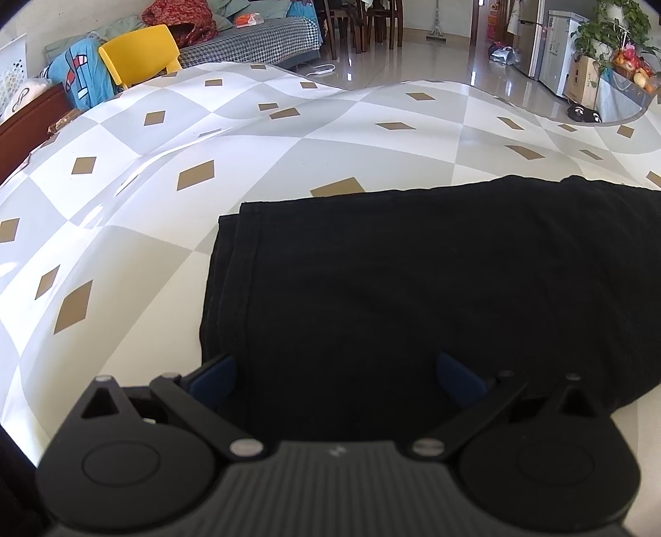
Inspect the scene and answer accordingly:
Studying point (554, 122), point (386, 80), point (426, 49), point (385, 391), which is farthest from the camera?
point (426, 49)

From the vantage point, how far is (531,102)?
1.555 m

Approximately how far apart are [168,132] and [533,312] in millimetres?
657

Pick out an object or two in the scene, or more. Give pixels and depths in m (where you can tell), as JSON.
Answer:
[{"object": "checked tablecloth", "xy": [207, 136]}, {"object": "black garment", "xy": [413, 281], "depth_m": 0.172}, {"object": "yellow chair", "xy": [141, 54], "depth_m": 0.566}]

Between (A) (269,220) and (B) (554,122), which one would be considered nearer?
(A) (269,220)

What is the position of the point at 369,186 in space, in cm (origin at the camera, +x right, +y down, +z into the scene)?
(2.9, -8.6, 26.2)

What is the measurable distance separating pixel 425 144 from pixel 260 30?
1.498 m

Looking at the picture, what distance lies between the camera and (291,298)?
17.1 cm

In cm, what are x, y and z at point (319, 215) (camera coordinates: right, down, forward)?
(-1.3, -4.8, 21.1)

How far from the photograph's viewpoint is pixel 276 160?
0.302 meters

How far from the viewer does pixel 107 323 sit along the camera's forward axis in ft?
0.595

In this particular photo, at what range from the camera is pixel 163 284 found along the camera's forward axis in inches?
8.00

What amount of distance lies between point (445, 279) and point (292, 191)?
0.159 meters

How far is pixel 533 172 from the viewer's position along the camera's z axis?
0.909 feet

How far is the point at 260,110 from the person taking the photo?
59.9 centimetres

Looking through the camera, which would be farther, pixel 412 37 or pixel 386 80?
pixel 412 37

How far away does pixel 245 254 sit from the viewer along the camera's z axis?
0.193 meters

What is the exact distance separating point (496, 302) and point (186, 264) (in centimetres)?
21.5
